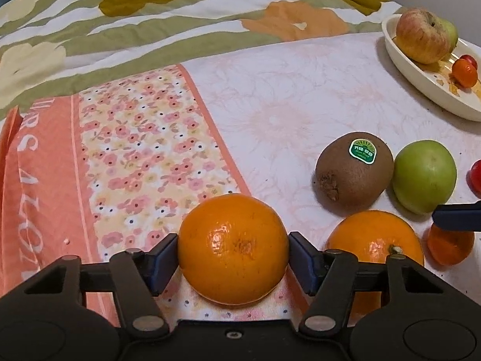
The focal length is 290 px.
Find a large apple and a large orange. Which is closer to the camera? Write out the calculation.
Large apple: at (422, 38), depth ≈ 25.6 cm
Large orange: at (234, 245), depth ≈ 12.8 cm
Compare the depths: 12.8 < 25.6
Closer: large orange
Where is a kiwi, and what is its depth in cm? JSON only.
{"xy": [355, 167], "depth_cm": 16.9}
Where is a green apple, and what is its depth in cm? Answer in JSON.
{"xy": [425, 169], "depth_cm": 16.4}
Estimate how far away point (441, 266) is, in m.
0.168
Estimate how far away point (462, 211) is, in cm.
13.5
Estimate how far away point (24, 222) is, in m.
0.158
